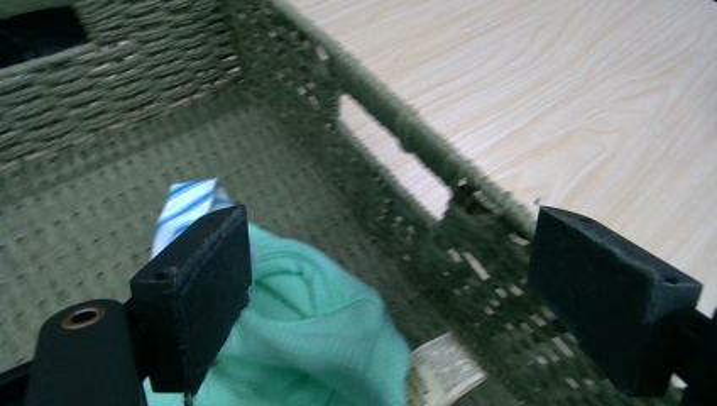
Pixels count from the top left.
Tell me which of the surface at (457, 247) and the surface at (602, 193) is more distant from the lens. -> the surface at (602, 193)
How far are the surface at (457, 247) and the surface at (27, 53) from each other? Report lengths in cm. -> around 30.6 cm
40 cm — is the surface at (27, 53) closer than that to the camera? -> yep
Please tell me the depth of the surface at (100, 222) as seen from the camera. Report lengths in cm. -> around 24.0 cm
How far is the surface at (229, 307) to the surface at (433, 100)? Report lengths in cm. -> around 28.5 cm
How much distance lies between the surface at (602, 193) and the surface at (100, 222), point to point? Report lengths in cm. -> around 35.8 cm
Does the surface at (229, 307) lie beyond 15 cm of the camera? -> nope
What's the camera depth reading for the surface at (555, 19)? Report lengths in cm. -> around 41.2 cm
